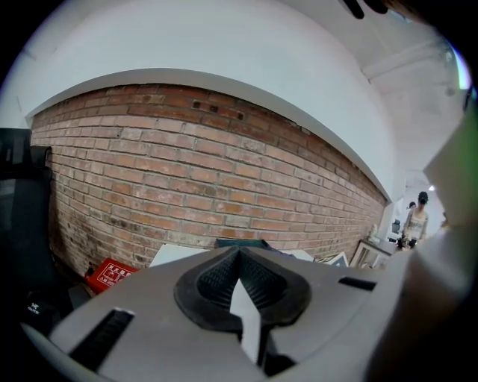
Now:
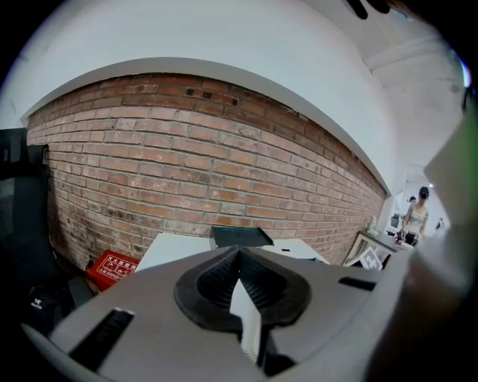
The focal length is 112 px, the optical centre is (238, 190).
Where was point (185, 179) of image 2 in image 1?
[191, 191]
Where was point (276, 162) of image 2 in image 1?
[280, 175]
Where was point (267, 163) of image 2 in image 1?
[271, 176]
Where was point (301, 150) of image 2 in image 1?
[304, 163]
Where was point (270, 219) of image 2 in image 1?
[274, 231]
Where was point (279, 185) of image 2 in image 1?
[283, 197]
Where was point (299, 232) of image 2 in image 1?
[302, 243]
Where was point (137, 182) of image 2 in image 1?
[141, 193]
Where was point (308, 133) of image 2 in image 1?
[310, 146]
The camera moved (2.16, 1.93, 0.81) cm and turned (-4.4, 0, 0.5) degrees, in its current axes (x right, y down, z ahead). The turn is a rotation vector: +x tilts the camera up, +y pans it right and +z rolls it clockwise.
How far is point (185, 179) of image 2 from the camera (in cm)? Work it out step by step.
Same point in image 1: (191, 191)
Lens distortion: small
With the camera's turn undone = (191, 191) rotated by (4.4, 0, -0.5) degrees = (191, 183)
Disparity in x = 191 − 185 = 6 px, too small to triangulate
Estimated depth ≈ 43.5 cm
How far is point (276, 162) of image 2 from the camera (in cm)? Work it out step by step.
Same point in image 1: (280, 175)
Lens distortion: small
With the camera's turn undone = (280, 175) rotated by (4.4, 0, -0.5) degrees = (280, 166)
Disparity in x = 280 − 276 = 4 px, too small to triangulate
Estimated depth ≈ 51.0 cm
